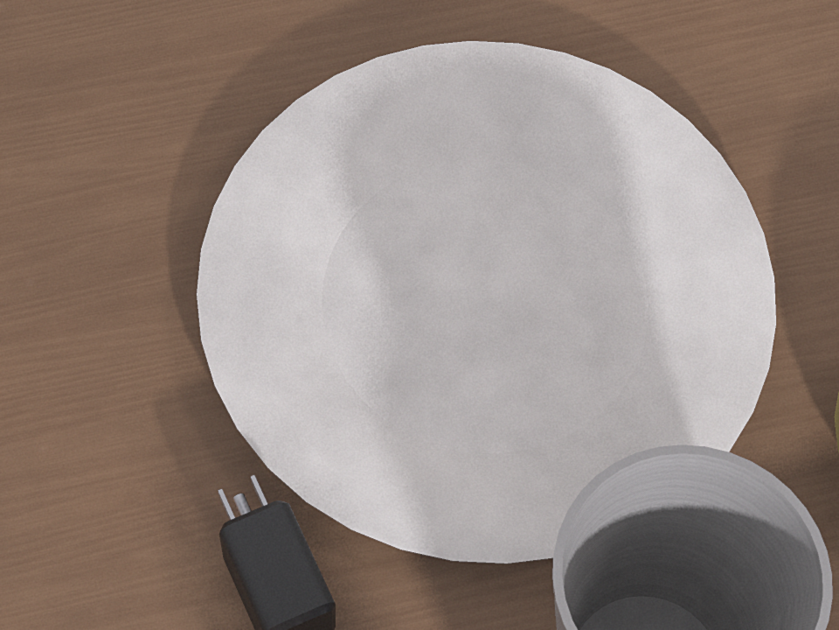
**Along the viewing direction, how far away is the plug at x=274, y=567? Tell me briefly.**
Approximately 70.4 cm.

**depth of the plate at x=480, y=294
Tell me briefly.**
Roughly 78.9 cm.

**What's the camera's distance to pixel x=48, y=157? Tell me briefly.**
Approximately 81.3 cm.

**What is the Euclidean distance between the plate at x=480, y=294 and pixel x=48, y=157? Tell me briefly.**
About 18.4 cm.

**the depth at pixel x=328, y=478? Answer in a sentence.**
It's 74.3 cm away.

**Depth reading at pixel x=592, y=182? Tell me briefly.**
81.0 cm or so.

